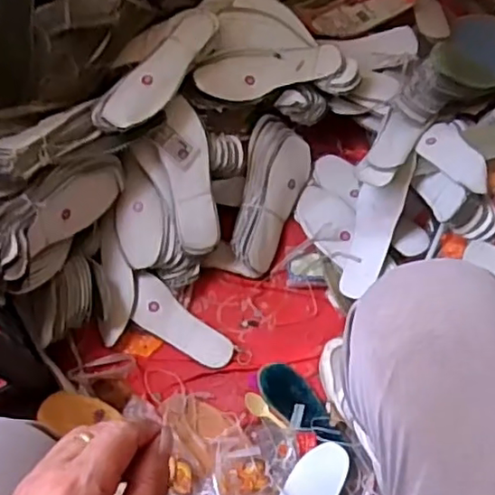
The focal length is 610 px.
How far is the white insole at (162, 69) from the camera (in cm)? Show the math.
Endpoints: (217, 17), (105, 130)
True size ≈ 22.4 cm
Size in the image = sqrt((217 - 105)^2 + (130 - 17)^2) = 159 px
Distance from the camera = focal length * true size / size in the image = 610 * 22.4 / 159 = 85.9 cm
